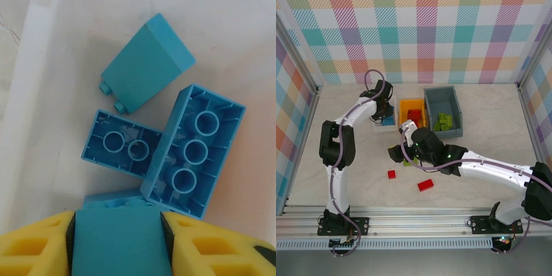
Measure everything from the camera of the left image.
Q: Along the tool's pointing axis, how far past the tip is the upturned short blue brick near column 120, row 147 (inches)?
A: Close to 1.9 inches.
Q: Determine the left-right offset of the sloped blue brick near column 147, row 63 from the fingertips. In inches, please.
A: That's 0.6 inches to the right.
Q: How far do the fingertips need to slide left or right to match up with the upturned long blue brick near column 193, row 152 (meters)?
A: My estimate is 0.040 meters to the right.
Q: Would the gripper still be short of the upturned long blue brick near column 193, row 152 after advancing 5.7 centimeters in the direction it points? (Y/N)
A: N.
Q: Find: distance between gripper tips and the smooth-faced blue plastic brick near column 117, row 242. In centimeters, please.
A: I'd put it at 1.8 centimeters.
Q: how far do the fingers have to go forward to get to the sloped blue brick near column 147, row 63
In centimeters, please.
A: 5.8 centimeters.
